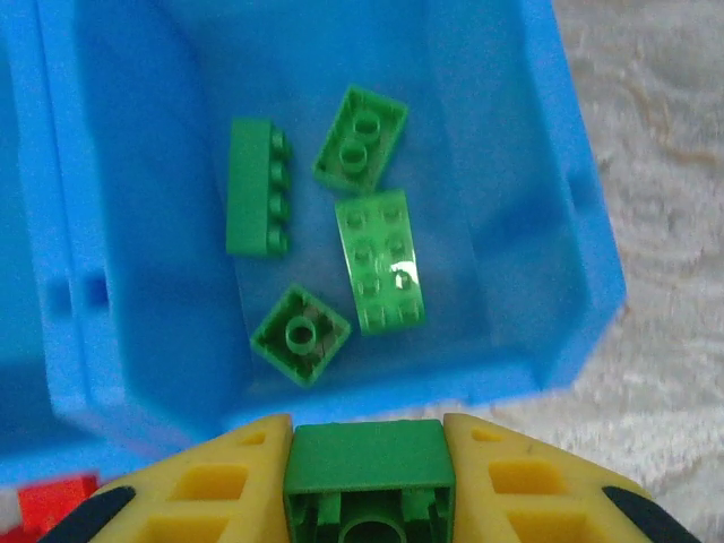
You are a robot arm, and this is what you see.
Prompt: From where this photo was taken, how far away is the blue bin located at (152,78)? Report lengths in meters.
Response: 0.180

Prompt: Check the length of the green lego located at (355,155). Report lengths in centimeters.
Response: 5.1

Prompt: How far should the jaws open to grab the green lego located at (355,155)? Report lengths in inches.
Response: 1.3

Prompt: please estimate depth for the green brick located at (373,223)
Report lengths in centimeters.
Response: 19.7

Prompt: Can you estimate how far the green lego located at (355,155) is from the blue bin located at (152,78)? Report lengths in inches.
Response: 3.8

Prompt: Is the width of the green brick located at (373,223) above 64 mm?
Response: no

